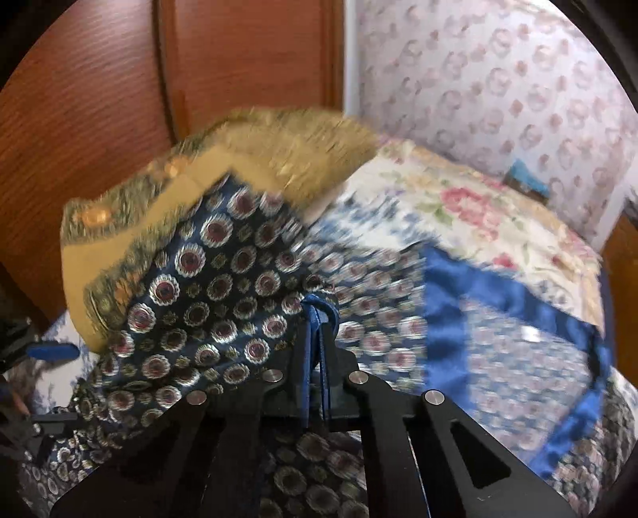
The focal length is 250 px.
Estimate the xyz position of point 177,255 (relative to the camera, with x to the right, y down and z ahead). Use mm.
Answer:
(-80, -5, 130)

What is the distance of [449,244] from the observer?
61.6 centimetres

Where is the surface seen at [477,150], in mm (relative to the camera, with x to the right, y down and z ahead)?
(1191, -825, 1348)

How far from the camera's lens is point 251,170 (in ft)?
0.621

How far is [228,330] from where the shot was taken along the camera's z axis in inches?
5.63

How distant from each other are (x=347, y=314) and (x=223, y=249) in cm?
9.0

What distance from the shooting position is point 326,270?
188 mm

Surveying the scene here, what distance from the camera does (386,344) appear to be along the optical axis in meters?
0.145

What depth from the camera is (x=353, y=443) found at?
0.105m

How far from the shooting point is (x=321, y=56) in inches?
30.69

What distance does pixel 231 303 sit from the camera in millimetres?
148

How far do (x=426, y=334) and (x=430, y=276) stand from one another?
0.046m

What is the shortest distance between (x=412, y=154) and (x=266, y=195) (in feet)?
3.544

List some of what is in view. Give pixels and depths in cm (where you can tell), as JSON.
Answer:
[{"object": "flowered quilt", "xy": [479, 215], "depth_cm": 72.4}, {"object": "patterned curtain", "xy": [499, 80]}]

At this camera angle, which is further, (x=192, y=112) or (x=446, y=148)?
(x=446, y=148)

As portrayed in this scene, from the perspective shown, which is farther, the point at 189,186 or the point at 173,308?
the point at 189,186

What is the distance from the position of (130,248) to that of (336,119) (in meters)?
0.233
